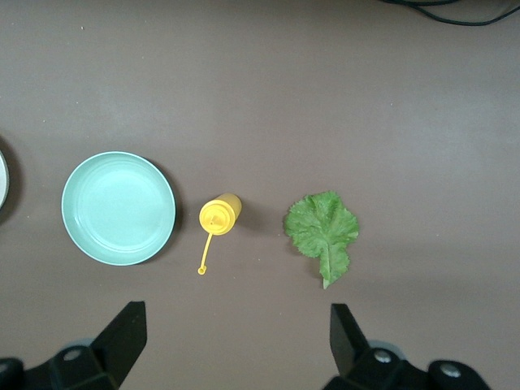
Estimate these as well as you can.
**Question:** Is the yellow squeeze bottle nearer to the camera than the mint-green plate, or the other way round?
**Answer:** yellow squeeze bottle

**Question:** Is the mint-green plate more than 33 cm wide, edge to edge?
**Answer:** no

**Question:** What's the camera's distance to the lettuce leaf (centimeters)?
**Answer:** 55.0

